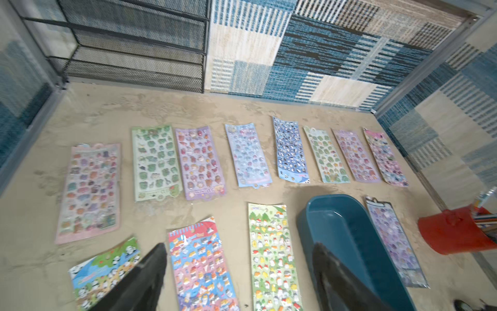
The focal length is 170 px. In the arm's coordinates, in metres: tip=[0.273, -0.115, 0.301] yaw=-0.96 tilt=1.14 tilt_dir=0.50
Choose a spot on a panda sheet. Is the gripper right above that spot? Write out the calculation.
Panda sheet: at (95, 275)
Going straight down, the gripper lands at: (203, 280)
Error right in the picture ≈ -0.177 m
Error up in the picture ≈ 0.004 m
Picture right, in the arm's axes = (cos(yaw), sin(yaw)) = (cos(-0.96), sin(-0.96)) = (0.574, -0.819)
Picture up, in the arm's axes = (-sin(yaw), cos(yaw)) = (0.819, 0.574)
Move = error right × picture right + error up × picture up = -0.177 × (0.574, -0.819) + 0.004 × (0.819, 0.574) = (-0.098, 0.147) m
New position = tip + move = (0.273, -0.115) + (-0.098, 0.147) = (0.175, 0.032) m
Length of the move = √((-0.098)² + 0.147²) = 0.177 m
Lined up (within 0.02 m)? 0.177 ≥ 0.02, so no
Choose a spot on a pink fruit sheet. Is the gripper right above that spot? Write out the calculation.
Pink fruit sheet: at (204, 184)
Going straight down, the gripper lands at: (203, 280)
Error right in the picture ≈ -0.019 m
Error up in the picture ≈ 0.177 m
Picture right, in the arm's axes = (cos(yaw), sin(yaw)) = (cos(-0.96), sin(-0.96)) = (0.574, -0.819)
Picture up, in the arm's axes = (-sin(yaw), cos(yaw)) = (0.819, 0.574)
Move = error right × picture right + error up × picture up = -0.019 × (0.574, -0.819) + 0.177 × (0.819, 0.574) = (0.134, 0.117) m
New position = tip + move = (0.273, -0.115) + (0.134, 0.117) = (0.407, 0.002) m
Length of the move = √(0.134² + 0.117²) = 0.178 m
Lined up (within 0.02 m)? 0.178 ≥ 0.02, so no
